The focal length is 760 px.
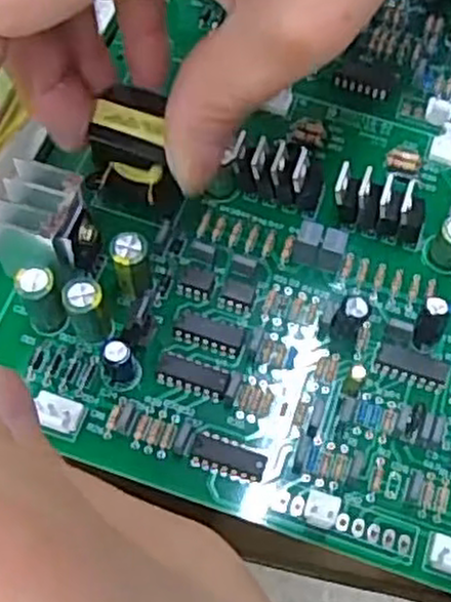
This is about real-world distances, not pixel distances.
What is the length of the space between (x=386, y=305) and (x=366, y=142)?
5.6 centimetres

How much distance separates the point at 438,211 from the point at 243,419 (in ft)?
0.286

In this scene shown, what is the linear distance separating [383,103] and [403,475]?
0.120 metres

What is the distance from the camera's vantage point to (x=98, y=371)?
0.200 m

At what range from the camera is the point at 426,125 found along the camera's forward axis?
0.240 meters

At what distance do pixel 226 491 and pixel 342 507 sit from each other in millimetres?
29

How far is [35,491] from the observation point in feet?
0.262

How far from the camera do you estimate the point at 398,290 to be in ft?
0.700

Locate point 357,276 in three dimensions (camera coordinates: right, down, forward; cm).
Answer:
(3.7, -0.7, 21.5)

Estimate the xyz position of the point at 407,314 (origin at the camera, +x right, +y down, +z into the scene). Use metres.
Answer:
(0.051, 0.004, 0.210)

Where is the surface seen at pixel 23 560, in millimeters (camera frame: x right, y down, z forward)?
(-20, 26, 74)

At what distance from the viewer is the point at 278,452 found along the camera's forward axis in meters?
0.192

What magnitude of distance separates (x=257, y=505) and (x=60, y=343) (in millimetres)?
67

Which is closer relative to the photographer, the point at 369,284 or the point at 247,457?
the point at 247,457

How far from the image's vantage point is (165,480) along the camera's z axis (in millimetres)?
188

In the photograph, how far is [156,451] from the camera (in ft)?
0.626

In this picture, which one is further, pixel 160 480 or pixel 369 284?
pixel 369 284

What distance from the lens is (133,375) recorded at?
0.200 metres

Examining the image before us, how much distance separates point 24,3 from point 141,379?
0.310ft

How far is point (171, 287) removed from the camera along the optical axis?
0.211 meters
